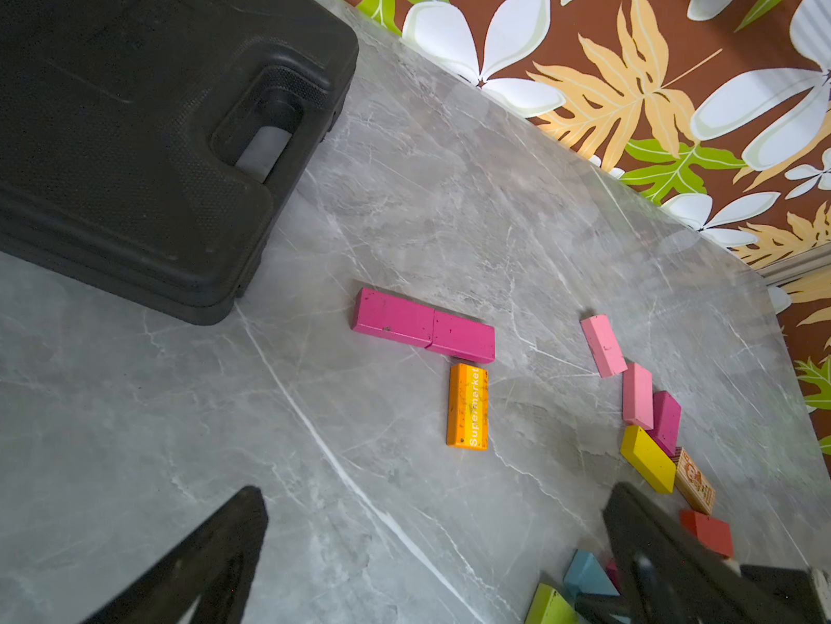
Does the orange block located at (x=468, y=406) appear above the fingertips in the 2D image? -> yes
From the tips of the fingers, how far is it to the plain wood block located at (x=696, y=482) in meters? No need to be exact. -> 0.40
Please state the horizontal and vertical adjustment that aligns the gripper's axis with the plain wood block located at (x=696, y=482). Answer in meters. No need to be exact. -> right: 0.28, down: 0.23
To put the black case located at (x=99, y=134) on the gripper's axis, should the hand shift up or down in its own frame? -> up
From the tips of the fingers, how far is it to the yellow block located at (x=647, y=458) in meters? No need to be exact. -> 0.33
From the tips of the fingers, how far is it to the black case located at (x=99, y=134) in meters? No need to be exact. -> 0.21
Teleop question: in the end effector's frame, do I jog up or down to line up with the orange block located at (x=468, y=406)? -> down
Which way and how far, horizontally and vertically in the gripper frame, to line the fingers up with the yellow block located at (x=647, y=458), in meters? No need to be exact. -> right: 0.21, down: 0.19
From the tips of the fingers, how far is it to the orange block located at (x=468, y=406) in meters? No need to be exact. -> 0.17
